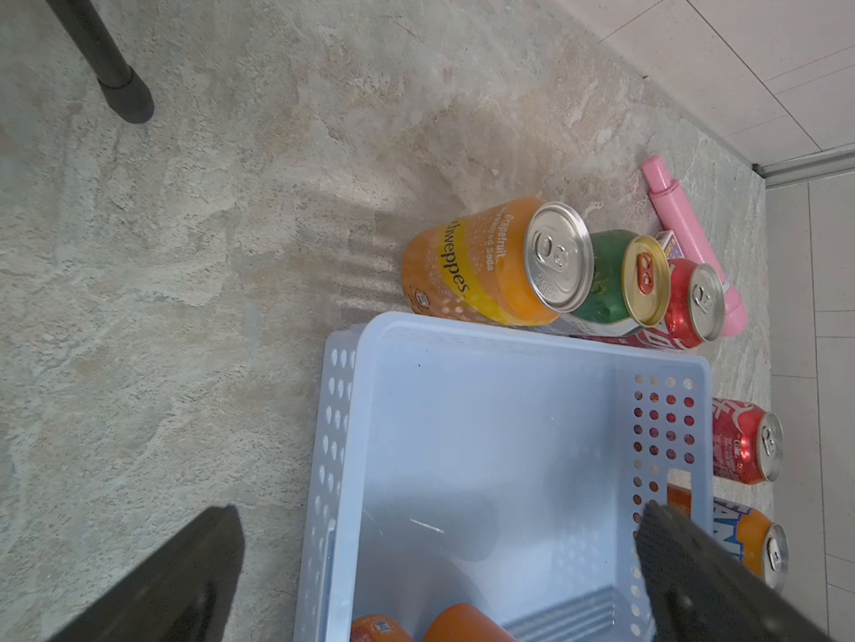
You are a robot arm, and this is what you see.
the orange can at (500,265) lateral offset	1 in right
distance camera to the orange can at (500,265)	8 in
